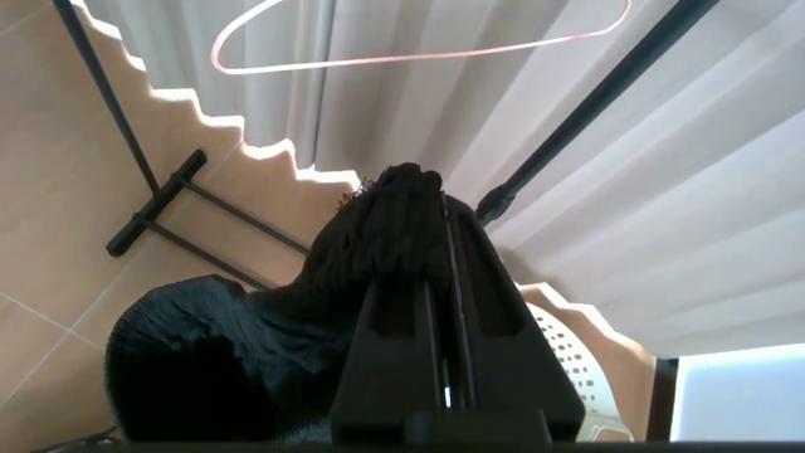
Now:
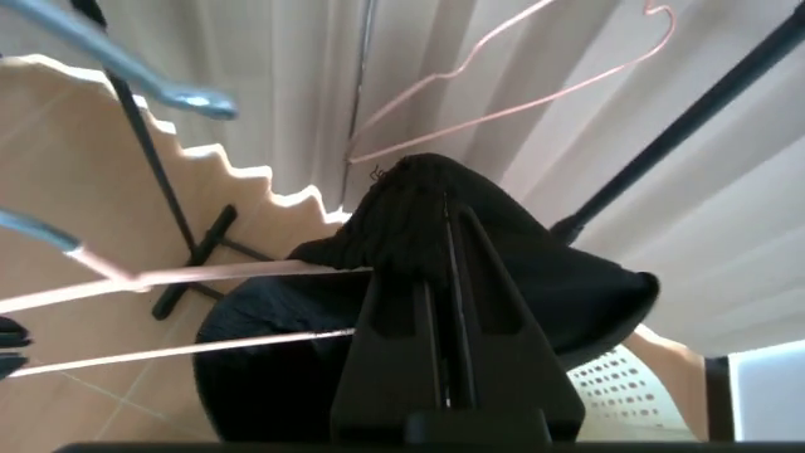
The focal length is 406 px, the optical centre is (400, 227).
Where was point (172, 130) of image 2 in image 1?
[143, 67]
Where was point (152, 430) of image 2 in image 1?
[94, 364]
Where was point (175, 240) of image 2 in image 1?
[138, 180]
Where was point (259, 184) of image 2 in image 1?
[231, 133]
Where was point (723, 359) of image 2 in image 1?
[674, 360]
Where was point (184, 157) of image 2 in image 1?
[154, 98]
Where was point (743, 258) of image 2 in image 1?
[701, 260]
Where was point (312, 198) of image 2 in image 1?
[286, 153]
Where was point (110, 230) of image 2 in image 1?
[72, 162]
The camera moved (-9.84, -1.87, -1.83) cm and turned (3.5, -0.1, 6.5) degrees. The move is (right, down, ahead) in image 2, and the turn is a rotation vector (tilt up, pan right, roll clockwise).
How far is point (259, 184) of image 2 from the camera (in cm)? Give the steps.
In image 1: (231, 133)
Lens distortion: small
With the camera's turn undone = (231, 133) rotated by (-3.5, 0.1, -6.5) degrees = (226, 178)
Disparity in x = 226 − 259 = -33 px
Pixels from centre = 226 − 400 = -174 px
Depth = (focal length × move right − pixels from centre × move ahead) ÷ disparity = (406 × (-9.84) − (-174) × (-1.83)) ÷ (-33) = (-3995.04 − 318.42) ÷ (-33) = -4313.46 ÷ (-33) = 130.7 cm
